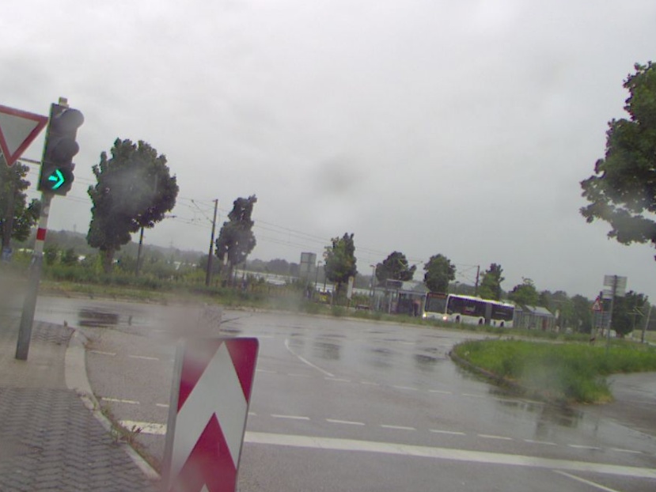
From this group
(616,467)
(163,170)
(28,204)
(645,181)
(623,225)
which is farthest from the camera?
(28,204)

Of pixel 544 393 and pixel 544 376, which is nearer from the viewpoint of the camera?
pixel 544 393

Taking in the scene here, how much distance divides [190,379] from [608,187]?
14.2m

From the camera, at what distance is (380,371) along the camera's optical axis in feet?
55.0

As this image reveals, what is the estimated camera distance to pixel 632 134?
19.9 m

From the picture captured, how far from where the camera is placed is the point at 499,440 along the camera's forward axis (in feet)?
32.6

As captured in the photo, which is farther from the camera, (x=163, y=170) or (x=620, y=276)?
(x=163, y=170)

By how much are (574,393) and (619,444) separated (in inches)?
194

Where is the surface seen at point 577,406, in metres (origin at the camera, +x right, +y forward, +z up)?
(4.83, 15.74, -3.05)

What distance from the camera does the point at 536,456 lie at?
9.37 metres

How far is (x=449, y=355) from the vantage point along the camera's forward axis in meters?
25.5

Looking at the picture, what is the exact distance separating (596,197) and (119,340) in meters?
13.5

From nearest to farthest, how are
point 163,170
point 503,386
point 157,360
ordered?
point 157,360 < point 503,386 < point 163,170

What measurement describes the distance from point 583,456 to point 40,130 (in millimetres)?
7899

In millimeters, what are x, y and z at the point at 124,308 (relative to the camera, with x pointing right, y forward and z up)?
(-6111, 22900, -1821)

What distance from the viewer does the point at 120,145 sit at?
5064cm

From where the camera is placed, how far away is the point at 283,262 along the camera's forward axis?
2776 mm

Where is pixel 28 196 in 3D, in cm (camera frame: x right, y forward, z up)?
(-2383, 6026, 377)

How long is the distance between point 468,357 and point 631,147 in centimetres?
676

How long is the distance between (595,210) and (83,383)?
16.1 m

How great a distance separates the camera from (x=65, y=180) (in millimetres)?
9915

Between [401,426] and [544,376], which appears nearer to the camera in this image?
[401,426]

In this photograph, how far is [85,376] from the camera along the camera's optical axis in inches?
380
